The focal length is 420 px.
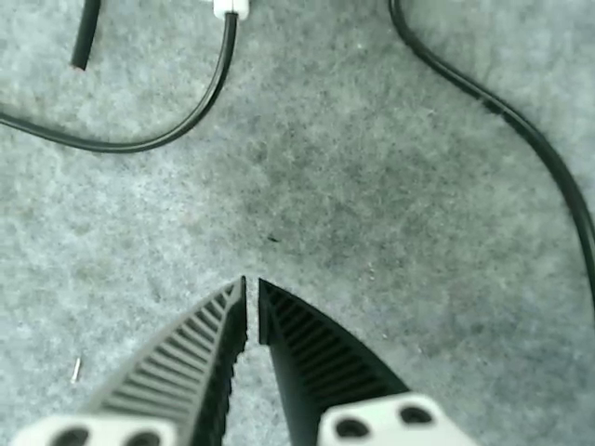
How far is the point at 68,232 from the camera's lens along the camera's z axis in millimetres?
147

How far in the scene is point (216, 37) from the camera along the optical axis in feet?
0.437

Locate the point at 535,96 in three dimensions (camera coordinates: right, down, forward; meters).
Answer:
(0.072, -0.038, 0.126)

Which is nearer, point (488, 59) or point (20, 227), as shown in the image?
point (488, 59)

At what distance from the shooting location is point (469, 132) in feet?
0.425

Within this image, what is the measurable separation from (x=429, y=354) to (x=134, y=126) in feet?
0.405

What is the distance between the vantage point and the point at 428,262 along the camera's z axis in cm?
13.6

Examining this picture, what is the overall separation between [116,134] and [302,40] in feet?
0.224

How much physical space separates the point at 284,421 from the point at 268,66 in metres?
0.120

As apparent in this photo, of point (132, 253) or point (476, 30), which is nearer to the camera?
point (476, 30)

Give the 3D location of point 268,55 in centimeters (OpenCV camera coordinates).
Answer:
(-0.9, -5.3, 13.2)

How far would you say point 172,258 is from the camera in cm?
14.5

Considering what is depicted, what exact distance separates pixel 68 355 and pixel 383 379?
0.400ft

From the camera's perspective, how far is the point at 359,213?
0.136 metres

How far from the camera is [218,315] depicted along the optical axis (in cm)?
10.6

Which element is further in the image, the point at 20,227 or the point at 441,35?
the point at 20,227

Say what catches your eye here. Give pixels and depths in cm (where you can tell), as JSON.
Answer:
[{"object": "grey worktop", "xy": [373, 204], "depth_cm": 13.5}, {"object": "curved cable", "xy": [179, 131]}]

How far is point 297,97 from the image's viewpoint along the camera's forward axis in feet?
0.437
